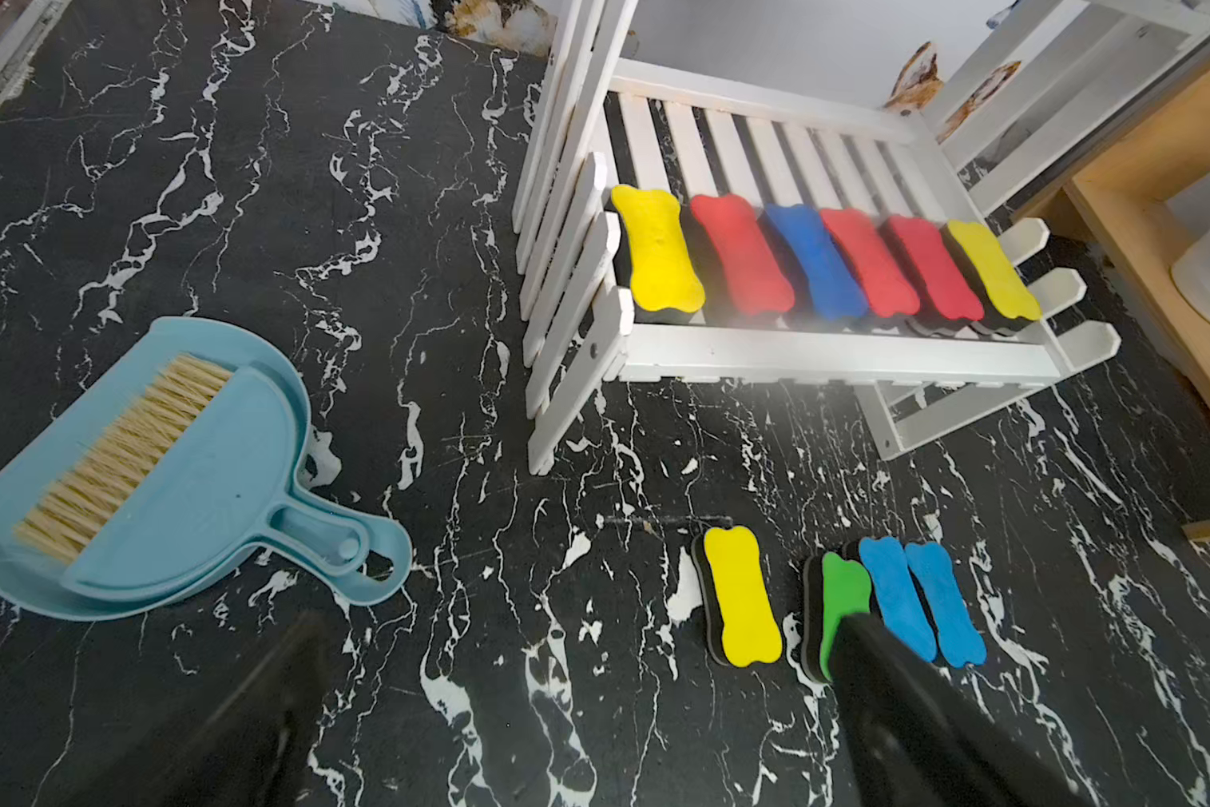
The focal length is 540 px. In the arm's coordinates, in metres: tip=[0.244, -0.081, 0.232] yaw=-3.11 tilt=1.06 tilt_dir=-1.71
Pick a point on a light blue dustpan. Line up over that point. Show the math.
Light blue dustpan: pixel (223, 501)
Spot straight below the gripper: (455, 684)
Gap right in the picture ≈ -0.126 m
Gap up in the picture ≈ 0.073 m
Picture right, in the arm's axes = (cos(yaw), sin(yaw)) = (cos(-3.11), sin(-3.11)) = (-1.000, -0.032)
Picture up, in the arm's axes = (-sin(yaw), cos(yaw)) = (0.032, -1.000)
Move = gap right * picture right + gap up * picture up = -0.126 * (-1.000, -0.032) + 0.073 * (0.032, -1.000) = (0.128, -0.069) m
Goal = tip + move = (0.244, -0.081) + (0.128, -0.069) = (0.372, -0.150) m
Distance to move = sqrt(0.128^2 + (-0.069)^2) = 0.145 m
Lined up to begin with (within 0.02 m)? 0.145 >= 0.02, so no
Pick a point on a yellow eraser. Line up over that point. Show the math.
Yellow eraser: pixel (665, 284)
Spot straight below the gripper: (455, 684)
Gap right in the picture ≈ 0.063 m
Gap up in the picture ≈ 0.143 m
Picture right, in the arm's axes = (cos(yaw), sin(yaw)) = (cos(-3.11), sin(-3.11)) = (-1.000, -0.032)
Picture up, in the arm's axes = (-sin(yaw), cos(yaw)) = (0.032, -1.000)
Move = gap right * picture right + gap up * picture up = 0.063 * (-1.000, -0.032) + 0.143 * (0.032, -1.000) = (-0.058, -0.145) m
Goal = tip + move = (0.244, -0.081) + (-0.058, -0.145) = (0.186, -0.226) m
Distance to move = sqrt((-0.058)^2 + (-0.145)^2) = 0.156 m
Lined up to begin with (within 0.02 m)? 0.156 >= 0.02, so no
